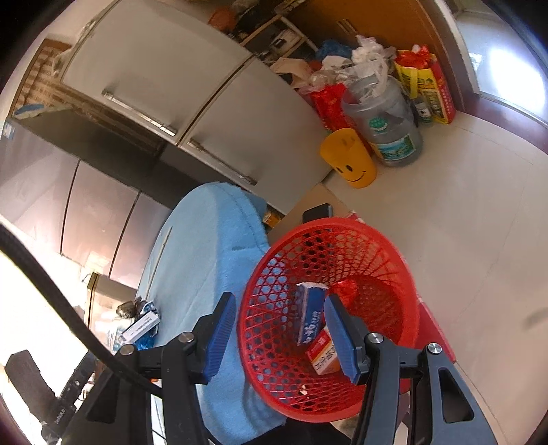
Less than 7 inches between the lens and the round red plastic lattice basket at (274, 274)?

No.

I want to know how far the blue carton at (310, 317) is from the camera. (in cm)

27.9 centimeters.

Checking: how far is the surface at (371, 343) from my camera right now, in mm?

69 millimeters.

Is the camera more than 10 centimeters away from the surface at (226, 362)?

Yes.

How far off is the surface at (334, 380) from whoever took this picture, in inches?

9.4 inches.

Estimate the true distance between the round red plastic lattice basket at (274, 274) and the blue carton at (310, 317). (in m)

0.083 meters.

